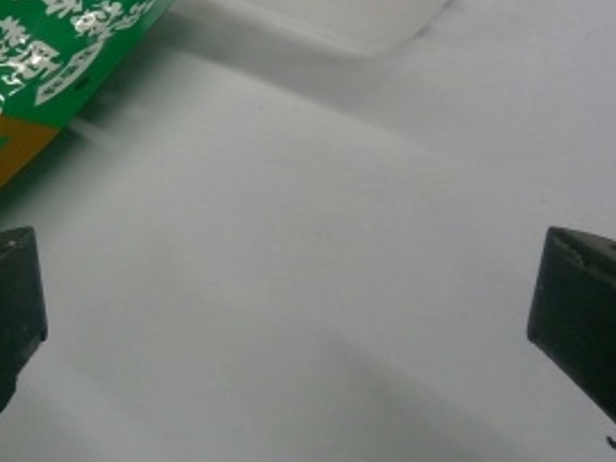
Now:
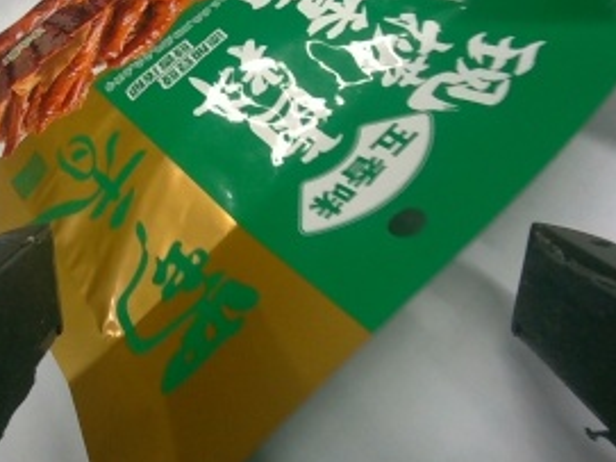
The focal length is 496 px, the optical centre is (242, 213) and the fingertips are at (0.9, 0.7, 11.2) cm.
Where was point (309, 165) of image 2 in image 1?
[43, 77]
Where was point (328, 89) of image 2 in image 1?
[57, 41]
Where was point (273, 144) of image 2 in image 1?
[23, 70]
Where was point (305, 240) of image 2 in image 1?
[37, 108]
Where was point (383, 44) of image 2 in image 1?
[90, 16]
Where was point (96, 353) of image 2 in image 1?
out of view
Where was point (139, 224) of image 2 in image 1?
out of view
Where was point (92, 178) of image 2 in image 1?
out of view
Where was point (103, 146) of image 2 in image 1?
out of view
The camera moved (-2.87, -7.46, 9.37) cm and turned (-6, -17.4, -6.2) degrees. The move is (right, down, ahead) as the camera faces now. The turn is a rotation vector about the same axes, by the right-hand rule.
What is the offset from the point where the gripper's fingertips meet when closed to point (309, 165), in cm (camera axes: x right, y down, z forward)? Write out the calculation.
In image 1: (43, 77)
Lens distortion: small
With the camera's turn undone = (43, 77) rotated by (6, 17.4, 6.2) degrees = (217, 18)
Parallax in y = 18 - 165 = -147 px
Pixels from centre = 18 - 213 = -195 px
Depth = (focal length · move down - pixels from centre · move ahead) / parallax = (496 · (-7.46) - (-195) · 9.37) / (-147) = (-3700.16 - (-1827.15)) / (-147) = -1873.01 / (-147) = 12.7 cm
Right of the camera = (x - centre x) · depth / focal length = (309 - 242) · 12.7 / 496 = 1.7 cm
Down from the camera = (y - centre y) · depth / focal length = (165 - 213) · 12.7 / 496 = -1.2 cm
Offset = (right, down, depth) - fingertips = (1.7, -1.2, 12.7) - (0.9, 0.7, 11.2) = (0.8, -1.9, 1.5) cm
If I closed now, would that point be between the fingertips? no
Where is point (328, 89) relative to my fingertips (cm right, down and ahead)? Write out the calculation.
In image 1: (57, 41)
Lens distortion: small
With the camera's turn undone = (57, 41) rotated by (6, 17.4, 6.2) degrees = (233, -19)
Parallax in y = -19 - 89 = -108 px
Pixels from centre = -19 - 213 = -232 px
Depth = (focal length · move down - pixels from centre · move ahead) / parallax = (496 · (-7.46) - (-232) · 9.37) / (-108) = (-3700.16 - (-2173.84)) / (-108) = -1526.32 / (-108) = 14.1 cm
Right of the camera = (x - centre x) · depth / focal length = (328 - 242) · 14.1 / 496 = 2.4 cm
Down from the camera = (y - centre y) · depth / focal length = (89 - 213) · 14.1 / 496 = -3.5 cm
Offset = (right, down, depth) - fingertips = (2.4, -3.5, 14.1) - (0.9, 0.7, 11.2) = (1.5, -4.2, 2.9) cm
If I closed now, would that point be between the fingertips? no
